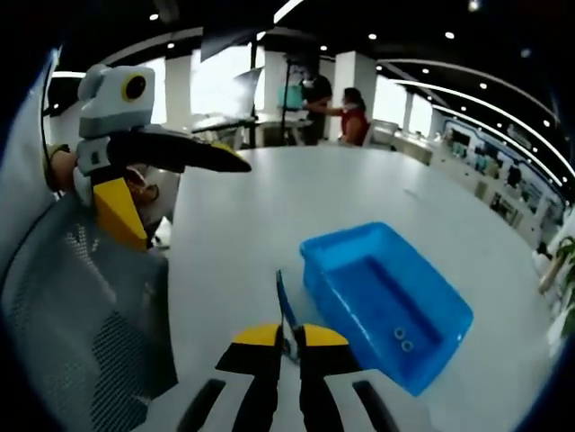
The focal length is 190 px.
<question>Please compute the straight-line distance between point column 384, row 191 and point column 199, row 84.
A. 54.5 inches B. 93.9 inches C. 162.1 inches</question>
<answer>C</answer>
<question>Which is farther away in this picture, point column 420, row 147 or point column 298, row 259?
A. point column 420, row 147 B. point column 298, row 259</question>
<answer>A</answer>
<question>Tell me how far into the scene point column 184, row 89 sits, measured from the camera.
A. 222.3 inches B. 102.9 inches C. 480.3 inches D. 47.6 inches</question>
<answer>B</answer>
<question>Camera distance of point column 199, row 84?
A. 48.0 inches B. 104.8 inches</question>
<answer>B</answer>
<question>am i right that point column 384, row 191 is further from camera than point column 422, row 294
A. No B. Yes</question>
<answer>B</answer>
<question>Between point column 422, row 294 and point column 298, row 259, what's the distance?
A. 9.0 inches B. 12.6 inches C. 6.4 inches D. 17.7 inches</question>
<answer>C</answer>
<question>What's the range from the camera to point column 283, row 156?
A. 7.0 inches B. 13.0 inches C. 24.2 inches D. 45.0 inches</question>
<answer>C</answer>
